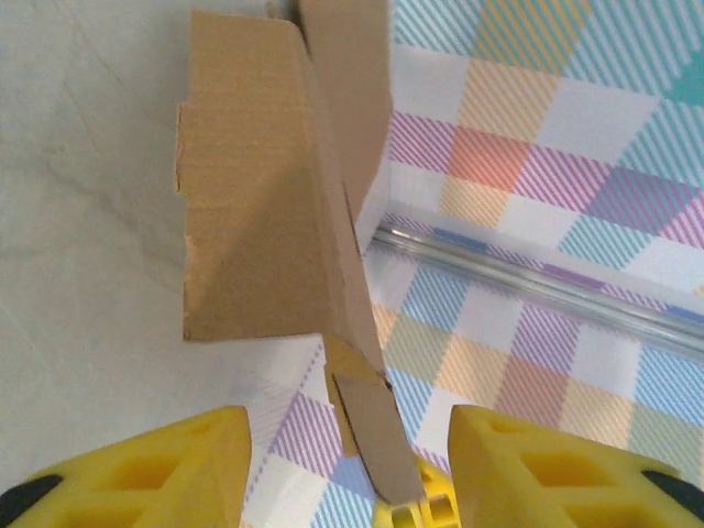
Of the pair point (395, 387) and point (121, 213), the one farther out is point (395, 387).
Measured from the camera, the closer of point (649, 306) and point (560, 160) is point (560, 160).
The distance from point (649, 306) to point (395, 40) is 53.2 centimetres.
